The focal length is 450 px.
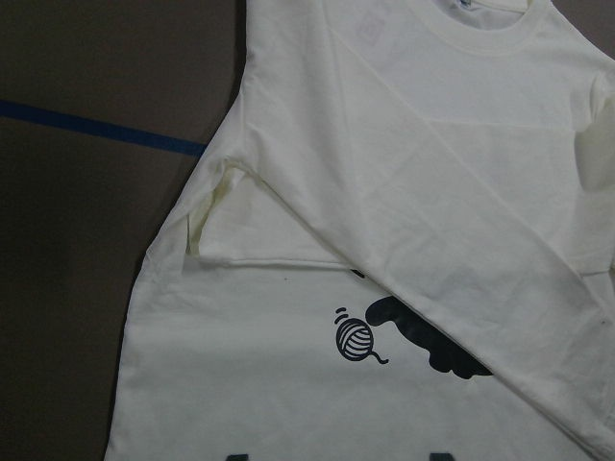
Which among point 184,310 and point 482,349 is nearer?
point 184,310

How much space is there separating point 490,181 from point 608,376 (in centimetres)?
22.7

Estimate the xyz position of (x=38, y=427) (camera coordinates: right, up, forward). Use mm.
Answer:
(-154, -112, 255)

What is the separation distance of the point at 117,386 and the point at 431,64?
0.360m

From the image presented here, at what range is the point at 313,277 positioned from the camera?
331mm

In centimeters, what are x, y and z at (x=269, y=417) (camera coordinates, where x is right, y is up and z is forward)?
(-2.6, -12.6, 30.4)

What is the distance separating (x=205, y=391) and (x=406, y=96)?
11.26 inches

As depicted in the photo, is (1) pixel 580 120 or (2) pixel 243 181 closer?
(2) pixel 243 181

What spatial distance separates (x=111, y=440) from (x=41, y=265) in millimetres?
113

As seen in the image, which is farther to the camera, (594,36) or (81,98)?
(594,36)

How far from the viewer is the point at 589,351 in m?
0.429

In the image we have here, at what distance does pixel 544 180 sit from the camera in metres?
0.439

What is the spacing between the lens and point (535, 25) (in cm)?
46.6

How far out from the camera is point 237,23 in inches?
13.28

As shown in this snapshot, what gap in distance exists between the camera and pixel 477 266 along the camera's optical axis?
387mm

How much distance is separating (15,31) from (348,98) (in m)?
0.233

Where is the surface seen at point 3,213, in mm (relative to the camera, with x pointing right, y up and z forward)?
(-180, 11, 263)

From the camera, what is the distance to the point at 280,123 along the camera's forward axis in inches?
13.24

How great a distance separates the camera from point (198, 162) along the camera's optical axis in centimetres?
31.0

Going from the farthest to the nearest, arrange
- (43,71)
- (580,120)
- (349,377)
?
(580,120) → (349,377) → (43,71)

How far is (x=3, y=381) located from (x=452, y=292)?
31.9 centimetres

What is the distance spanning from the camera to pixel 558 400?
1.323 feet

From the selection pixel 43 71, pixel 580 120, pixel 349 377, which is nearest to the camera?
pixel 43 71
